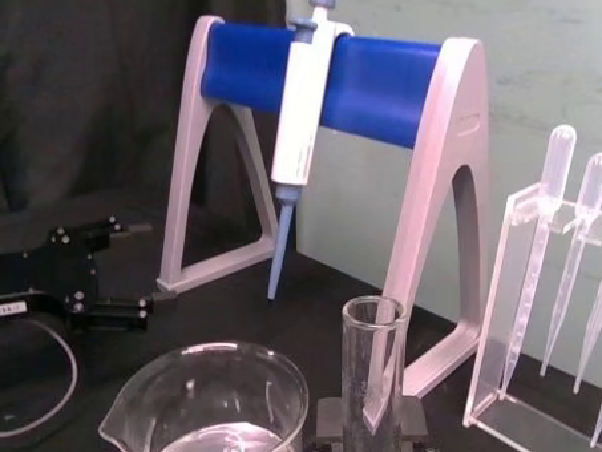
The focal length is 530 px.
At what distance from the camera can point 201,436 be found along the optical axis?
0.30m

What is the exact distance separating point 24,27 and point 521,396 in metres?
0.74

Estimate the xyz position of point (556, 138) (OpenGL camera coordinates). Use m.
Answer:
(0.148, 0.051, -0.299)

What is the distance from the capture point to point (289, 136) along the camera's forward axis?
0.39 m

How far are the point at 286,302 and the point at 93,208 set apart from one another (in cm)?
37.4

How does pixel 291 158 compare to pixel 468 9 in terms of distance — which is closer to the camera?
pixel 291 158

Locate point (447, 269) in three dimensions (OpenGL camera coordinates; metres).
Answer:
(0.248, -0.073, -0.873)

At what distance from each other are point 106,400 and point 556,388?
0.37 metres

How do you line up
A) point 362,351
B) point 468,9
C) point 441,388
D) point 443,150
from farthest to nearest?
point 468,9
point 441,388
point 443,150
point 362,351

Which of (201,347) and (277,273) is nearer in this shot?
(201,347)

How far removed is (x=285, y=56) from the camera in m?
0.43

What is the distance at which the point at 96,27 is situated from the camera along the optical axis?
2.519ft

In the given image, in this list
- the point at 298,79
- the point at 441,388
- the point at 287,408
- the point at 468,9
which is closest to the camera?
the point at 287,408

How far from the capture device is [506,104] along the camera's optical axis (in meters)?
0.72

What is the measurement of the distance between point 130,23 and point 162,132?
170 millimetres

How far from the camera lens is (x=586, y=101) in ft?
2.12

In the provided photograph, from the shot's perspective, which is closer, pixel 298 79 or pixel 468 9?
pixel 298 79

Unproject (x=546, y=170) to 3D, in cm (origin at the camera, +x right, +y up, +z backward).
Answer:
(15.0, 3.4, -31.3)

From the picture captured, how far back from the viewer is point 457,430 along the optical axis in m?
0.39

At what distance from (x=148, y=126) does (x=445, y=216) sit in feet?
1.65

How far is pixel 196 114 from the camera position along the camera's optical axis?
0.52m

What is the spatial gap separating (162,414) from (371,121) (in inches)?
9.19

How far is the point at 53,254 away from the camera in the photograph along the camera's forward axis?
39.2 cm
